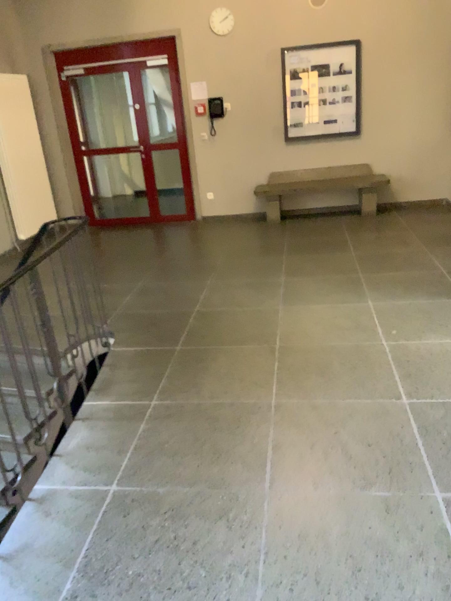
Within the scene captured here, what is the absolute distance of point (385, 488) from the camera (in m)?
2.08

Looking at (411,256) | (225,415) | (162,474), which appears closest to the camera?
(162,474)

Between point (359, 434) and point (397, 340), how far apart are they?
3.45 feet

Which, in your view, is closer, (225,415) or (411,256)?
(225,415)

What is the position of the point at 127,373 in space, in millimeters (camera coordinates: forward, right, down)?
(3219, -624, 508)

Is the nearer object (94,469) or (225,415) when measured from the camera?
(94,469)

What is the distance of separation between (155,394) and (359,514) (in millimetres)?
1386

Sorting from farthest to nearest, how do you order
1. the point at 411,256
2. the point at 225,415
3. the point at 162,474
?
the point at 411,256 → the point at 225,415 → the point at 162,474

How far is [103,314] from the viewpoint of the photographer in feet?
11.4

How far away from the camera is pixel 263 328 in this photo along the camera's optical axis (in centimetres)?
366

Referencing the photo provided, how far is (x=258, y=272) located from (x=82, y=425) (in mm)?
2559

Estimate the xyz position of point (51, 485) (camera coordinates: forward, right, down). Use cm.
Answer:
(229, -79, 87)

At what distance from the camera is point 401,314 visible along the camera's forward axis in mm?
3646

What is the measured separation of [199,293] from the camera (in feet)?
14.7

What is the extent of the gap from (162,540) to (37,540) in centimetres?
51

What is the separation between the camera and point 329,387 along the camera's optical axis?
284 cm

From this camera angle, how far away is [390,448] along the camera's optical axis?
2.31 meters

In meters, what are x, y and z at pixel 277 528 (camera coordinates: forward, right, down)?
(1.94, 0.20, 0.91)

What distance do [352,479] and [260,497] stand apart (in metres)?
0.40

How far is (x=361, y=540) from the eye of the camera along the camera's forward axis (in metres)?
1.85

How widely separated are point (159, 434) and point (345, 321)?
5.50 feet

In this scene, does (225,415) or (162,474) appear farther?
(225,415)

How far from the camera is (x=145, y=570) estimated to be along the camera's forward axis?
5.99 feet
